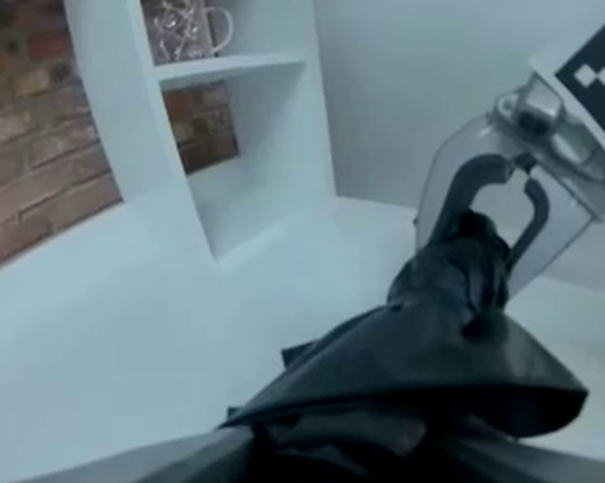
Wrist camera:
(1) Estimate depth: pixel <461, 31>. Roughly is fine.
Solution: 56 centimetres or so.
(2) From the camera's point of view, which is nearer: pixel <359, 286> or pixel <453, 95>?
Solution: Closer: pixel <359, 286>
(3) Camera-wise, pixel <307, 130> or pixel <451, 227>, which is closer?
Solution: Pixel <451, 227>, by the look of it.
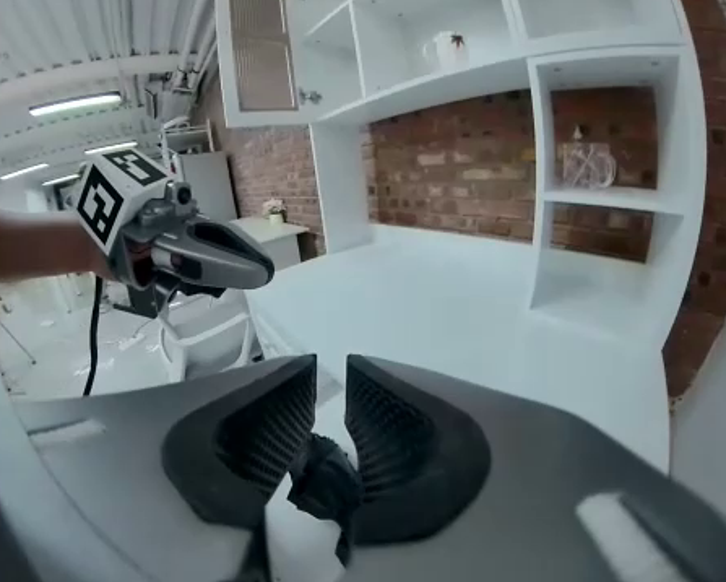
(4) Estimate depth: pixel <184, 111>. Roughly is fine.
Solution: 272 centimetres or so.
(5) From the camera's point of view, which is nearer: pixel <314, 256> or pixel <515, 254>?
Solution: Closer: pixel <515, 254>
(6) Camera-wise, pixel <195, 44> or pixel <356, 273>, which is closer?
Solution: Pixel <356, 273>, by the look of it.
